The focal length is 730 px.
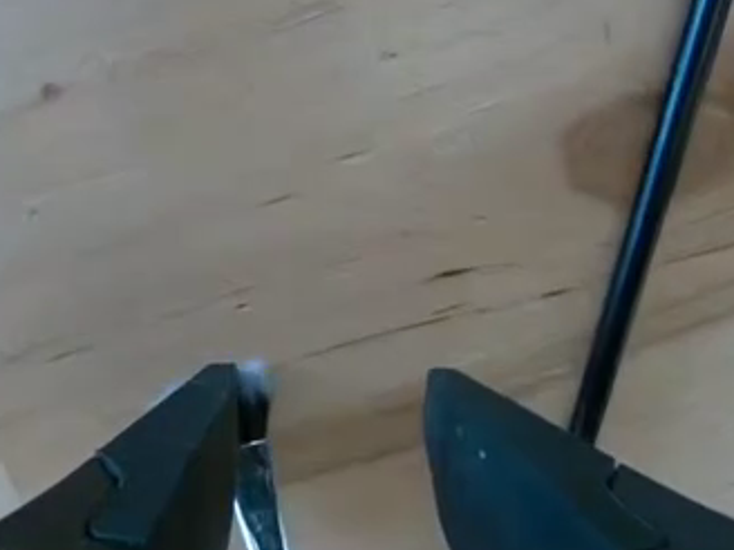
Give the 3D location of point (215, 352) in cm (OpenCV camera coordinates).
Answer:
(-2.2, 1.1, 10.4)

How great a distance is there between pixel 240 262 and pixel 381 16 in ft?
0.123

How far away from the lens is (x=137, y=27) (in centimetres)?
8.8

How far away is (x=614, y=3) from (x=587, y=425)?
0.061 meters

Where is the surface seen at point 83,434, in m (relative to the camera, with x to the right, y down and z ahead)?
(-0.042, 0.024, 0.103)

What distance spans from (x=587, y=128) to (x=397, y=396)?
0.047m

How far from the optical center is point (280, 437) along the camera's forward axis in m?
0.110

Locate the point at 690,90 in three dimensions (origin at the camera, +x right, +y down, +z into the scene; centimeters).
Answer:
(4.3, -2.5, 10.4)

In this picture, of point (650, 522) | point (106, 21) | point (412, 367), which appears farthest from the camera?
point (412, 367)

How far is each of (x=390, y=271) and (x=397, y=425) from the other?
0.082 feet

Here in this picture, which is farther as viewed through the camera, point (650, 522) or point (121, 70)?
point (121, 70)

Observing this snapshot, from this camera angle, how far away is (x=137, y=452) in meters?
0.071

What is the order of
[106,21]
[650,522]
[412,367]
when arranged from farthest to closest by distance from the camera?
[412,367] > [106,21] > [650,522]

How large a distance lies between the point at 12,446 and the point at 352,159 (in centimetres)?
6.5

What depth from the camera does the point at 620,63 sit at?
0.103 m

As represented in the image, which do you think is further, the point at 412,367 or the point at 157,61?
the point at 412,367

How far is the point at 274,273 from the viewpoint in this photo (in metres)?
0.102

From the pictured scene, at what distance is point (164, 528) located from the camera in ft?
0.193

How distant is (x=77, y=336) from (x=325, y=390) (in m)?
0.037

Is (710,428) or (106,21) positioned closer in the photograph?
(106,21)

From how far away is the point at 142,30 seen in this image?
0.290 feet

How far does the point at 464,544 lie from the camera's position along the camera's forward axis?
86 mm

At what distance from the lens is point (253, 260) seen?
3.95 inches
